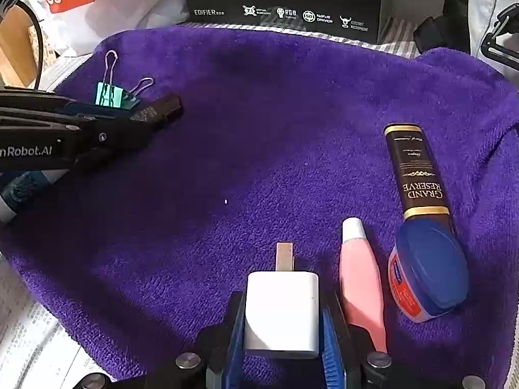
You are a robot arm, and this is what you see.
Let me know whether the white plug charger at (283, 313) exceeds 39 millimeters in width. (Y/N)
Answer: N
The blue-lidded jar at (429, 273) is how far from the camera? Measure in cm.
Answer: ~9.6 centimeters
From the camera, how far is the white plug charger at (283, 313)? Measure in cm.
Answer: ~10.3 centimeters
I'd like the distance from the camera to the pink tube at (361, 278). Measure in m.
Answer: ~0.119 meters
